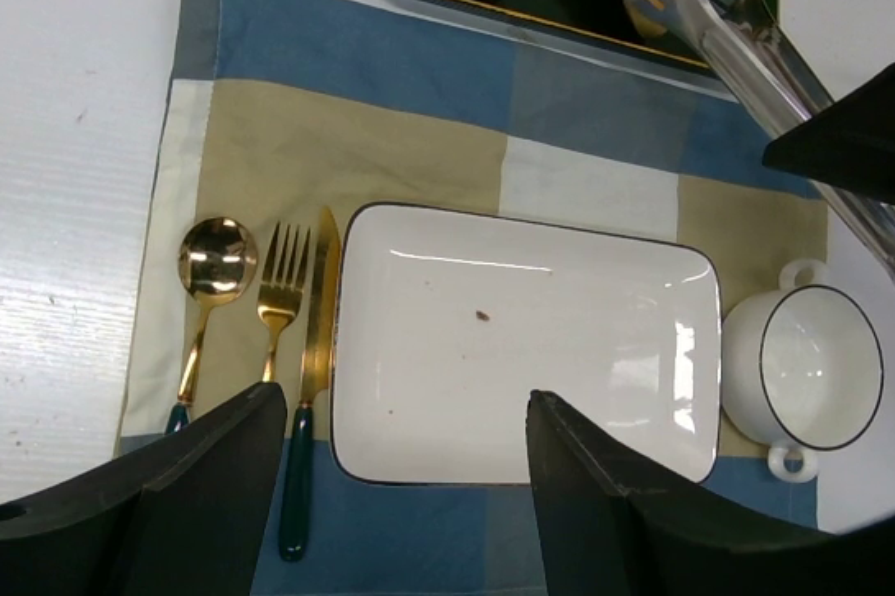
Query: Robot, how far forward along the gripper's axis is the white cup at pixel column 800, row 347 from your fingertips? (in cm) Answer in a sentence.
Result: The along-axis distance from the fingertips to the white cup at pixel column 800, row 347 works out to 19.9 centimetres.
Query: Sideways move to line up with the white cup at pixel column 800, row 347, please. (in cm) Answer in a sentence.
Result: The off-center distance of the white cup at pixel column 800, row 347 from the gripper centerline is 27.0 centimetres right.
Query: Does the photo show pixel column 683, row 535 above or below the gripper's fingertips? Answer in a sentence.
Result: In the photo, pixel column 683, row 535 is below the gripper's fingertips.
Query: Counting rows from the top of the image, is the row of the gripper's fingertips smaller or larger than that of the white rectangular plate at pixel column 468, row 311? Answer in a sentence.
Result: The row number is larger for the gripper's fingertips.
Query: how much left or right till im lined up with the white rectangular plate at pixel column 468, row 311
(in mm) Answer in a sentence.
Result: The side-to-side move that centers the gripper on the white rectangular plate at pixel column 468, row 311 is 30 millimetres right.
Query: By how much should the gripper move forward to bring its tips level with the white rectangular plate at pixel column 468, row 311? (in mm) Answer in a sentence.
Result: The white rectangular plate at pixel column 468, row 311 lies ahead of the gripper tips, along the gripper axis, by 172 millimetres.
